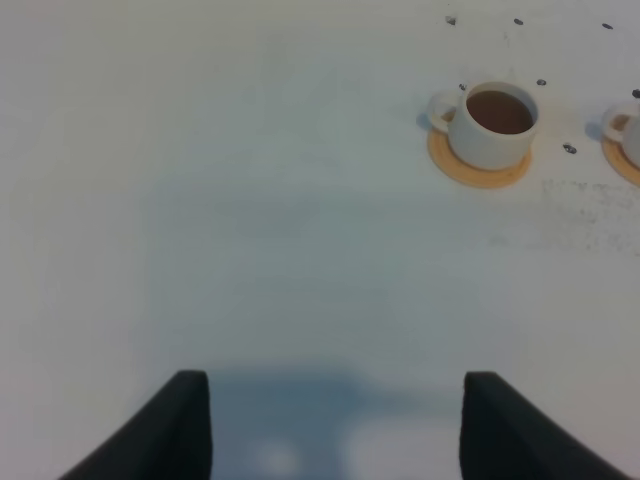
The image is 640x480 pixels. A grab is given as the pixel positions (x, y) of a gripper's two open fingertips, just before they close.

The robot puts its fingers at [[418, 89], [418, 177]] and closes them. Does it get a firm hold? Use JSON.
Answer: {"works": false, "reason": "slips"}

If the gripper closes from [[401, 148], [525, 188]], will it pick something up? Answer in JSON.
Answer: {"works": false, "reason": "slips"}

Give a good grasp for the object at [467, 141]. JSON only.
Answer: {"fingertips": [[428, 99], [524, 171]]}

